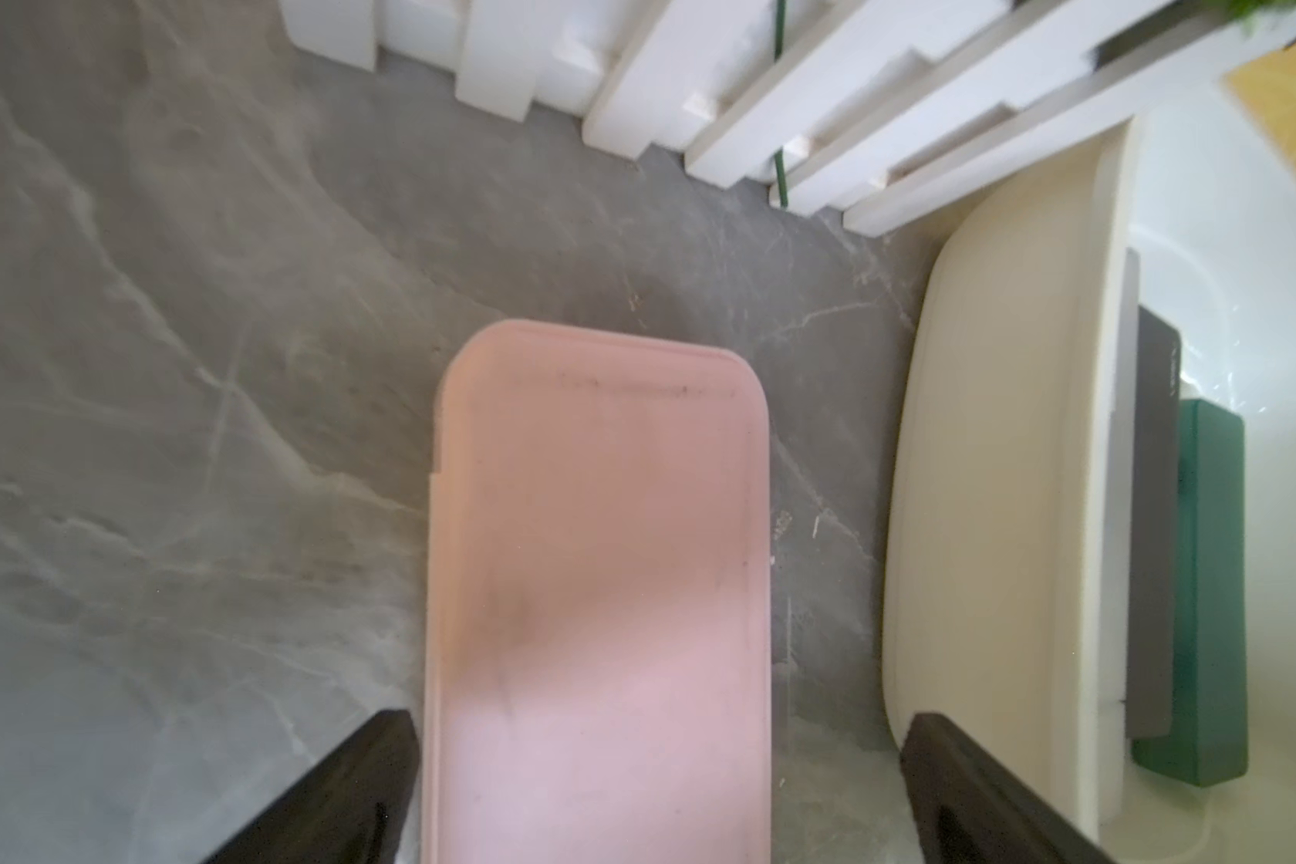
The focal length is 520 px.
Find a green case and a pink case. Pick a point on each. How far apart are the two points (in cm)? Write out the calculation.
Green case: at (1199, 754), depth ≈ 26.8 cm
Pink case: at (597, 625), depth ≈ 12.2 cm
Difference across the image ≈ 31.6 cm
Depth difference = 26.8 − 12.2 = 14.6 cm
Total distance = √(difference across the image² + depth difference²) = √(31.6² + 14.6²) = 34.8 cm
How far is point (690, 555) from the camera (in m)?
0.13
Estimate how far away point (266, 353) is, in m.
0.12
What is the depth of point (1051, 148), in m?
0.15
